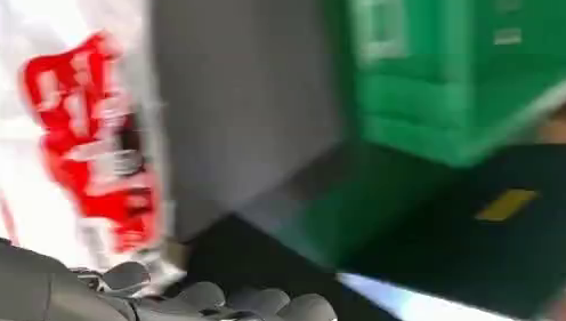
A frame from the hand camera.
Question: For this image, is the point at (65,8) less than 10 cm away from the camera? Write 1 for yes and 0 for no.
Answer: 0

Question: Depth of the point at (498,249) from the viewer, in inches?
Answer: 21.3

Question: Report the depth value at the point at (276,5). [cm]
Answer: 42.9

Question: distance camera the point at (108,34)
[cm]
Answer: 26.4

